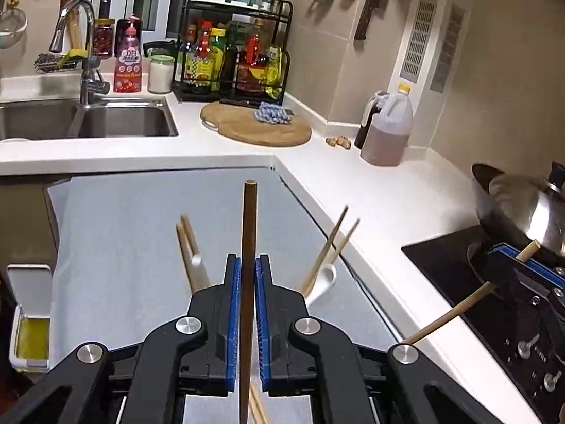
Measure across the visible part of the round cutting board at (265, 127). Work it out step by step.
Real size ≈ 33.5 cm
Edges: (200, 116), (310, 136)
Size in pixels = √((310 − 200)² + (136 − 116)²) = 112 px
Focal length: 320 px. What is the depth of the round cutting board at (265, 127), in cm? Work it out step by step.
Depth = focal length × real size / size in pixels = 320 × 33.5 / 112 = 95.7 cm
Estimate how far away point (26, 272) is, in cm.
71.3
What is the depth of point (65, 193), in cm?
62.3
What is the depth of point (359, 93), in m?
0.929
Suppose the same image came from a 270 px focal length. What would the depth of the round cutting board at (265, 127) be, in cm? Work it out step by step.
Depth = focal length × real size / size in pixels = 270 × 33.5 / 112 = 80.8 cm
